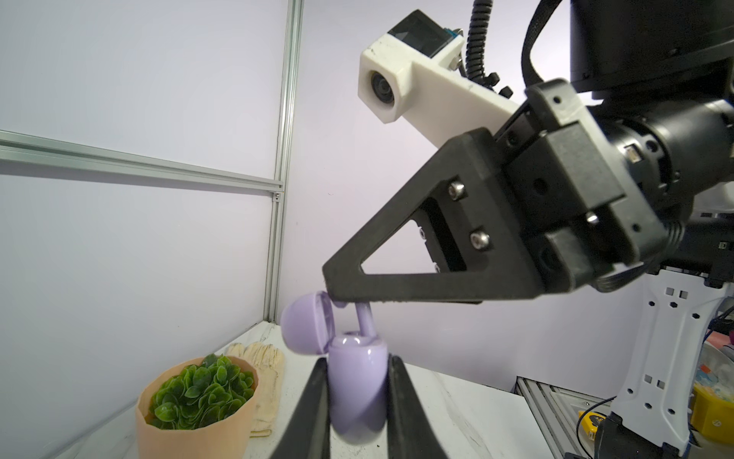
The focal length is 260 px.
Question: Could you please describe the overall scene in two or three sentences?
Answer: A black robotic arm with a small camera in a white housing reaches in from the right over a pale, marble-patterned table. A green leafy plant in a peach-coloured pot and some beige cloth-like material sit on the left. Plain white panels with metal framing enclose the area behind.

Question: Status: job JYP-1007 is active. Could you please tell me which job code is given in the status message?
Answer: JYP-1007

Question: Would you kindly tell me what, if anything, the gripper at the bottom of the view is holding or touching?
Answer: A glossy light purple container-like object

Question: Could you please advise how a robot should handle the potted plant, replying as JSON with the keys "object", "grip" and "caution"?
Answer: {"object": "potted plant", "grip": "hold the pot gently by its sides or rim", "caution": "keep it upright and avoid squeezing the leaves"}

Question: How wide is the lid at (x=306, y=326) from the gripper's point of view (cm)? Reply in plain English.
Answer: Around 1.9cm, I'd say.

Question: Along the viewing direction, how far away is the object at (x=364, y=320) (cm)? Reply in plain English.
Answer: Depth: 9.6cm.

